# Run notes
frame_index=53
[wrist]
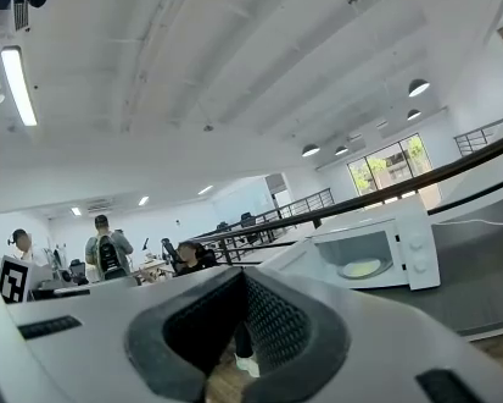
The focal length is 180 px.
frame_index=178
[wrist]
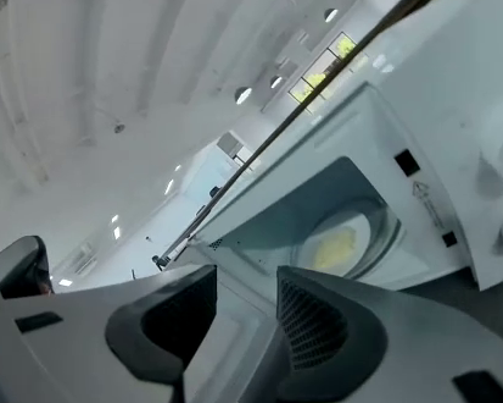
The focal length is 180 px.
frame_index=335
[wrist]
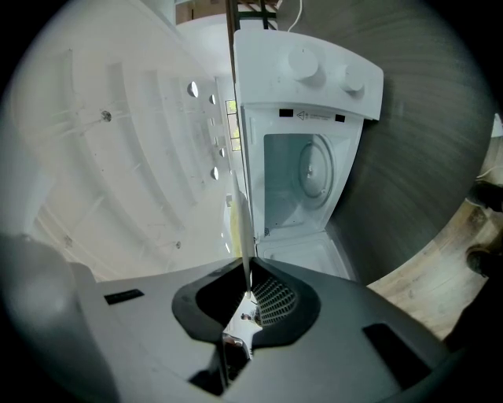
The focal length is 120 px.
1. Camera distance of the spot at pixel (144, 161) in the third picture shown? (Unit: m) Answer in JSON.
{"estimate_m": 2.72}
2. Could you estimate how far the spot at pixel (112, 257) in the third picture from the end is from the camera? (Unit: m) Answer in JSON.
{"estimate_m": 2.10}
